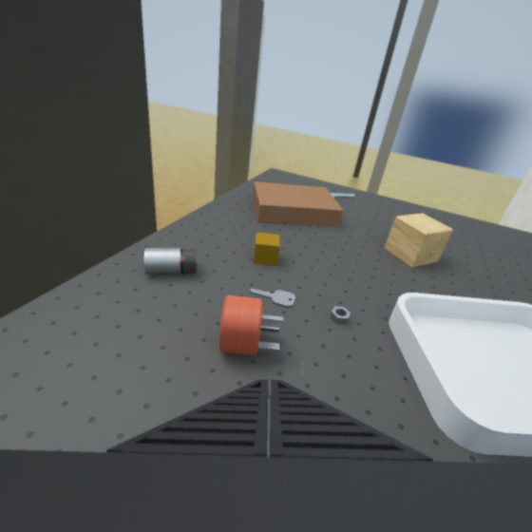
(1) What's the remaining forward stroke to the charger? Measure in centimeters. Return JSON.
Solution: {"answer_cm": 10.4}
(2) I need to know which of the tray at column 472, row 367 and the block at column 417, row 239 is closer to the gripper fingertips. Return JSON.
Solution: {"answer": "tray"}
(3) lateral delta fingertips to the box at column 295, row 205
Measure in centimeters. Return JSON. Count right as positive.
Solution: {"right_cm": 3.5}
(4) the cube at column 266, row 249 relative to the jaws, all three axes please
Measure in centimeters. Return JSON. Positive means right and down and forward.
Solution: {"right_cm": -0.5, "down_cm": -4.4, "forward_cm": 23.8}
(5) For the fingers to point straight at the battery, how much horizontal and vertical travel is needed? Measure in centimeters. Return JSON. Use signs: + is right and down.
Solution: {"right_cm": -10.0, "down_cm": -3.4}
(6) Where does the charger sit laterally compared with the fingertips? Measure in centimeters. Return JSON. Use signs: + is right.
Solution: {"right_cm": -1.7}
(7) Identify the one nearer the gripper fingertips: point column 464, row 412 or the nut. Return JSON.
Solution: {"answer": "point column 464, row 412"}
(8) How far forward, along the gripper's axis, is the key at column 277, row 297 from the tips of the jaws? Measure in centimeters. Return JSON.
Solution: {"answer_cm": 19.2}
